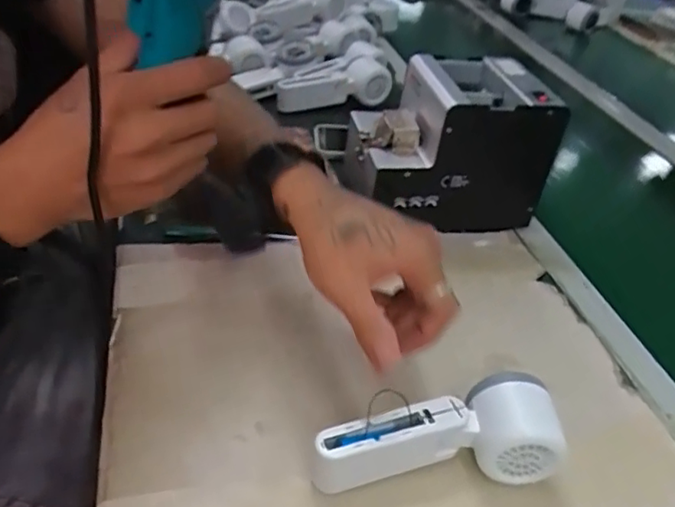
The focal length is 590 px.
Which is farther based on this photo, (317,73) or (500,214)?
(317,73)

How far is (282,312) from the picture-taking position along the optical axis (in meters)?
0.49

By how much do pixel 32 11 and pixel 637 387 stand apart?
0.57m

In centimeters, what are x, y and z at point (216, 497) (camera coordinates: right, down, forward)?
(-7.4, 14.9, 36.1)

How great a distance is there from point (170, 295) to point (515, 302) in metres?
0.30

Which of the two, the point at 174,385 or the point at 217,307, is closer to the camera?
the point at 174,385

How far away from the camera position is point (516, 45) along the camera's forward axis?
4.581 ft

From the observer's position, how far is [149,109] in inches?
13.57

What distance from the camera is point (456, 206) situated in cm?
58.1

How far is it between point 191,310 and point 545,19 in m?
1.13

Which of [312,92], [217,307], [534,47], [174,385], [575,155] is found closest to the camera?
[174,385]

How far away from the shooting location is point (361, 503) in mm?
373

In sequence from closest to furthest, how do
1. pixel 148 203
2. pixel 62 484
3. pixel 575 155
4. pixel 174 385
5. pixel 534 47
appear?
1. pixel 148 203
2. pixel 174 385
3. pixel 62 484
4. pixel 534 47
5. pixel 575 155

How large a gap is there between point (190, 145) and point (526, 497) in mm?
313

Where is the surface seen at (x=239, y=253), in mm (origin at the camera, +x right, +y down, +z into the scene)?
(-90, 0, 540)

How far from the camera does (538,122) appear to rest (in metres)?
0.54

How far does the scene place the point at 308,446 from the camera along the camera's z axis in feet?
1.29

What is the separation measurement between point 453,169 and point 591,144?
4.427 ft

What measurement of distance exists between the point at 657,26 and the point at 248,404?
1.28m

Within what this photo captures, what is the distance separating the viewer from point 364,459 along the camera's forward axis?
0.39 meters

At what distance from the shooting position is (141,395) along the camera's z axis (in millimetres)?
415

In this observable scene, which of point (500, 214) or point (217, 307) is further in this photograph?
point (500, 214)

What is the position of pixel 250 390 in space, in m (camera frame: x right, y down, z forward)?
(-0.063, 0.100, 0.432)
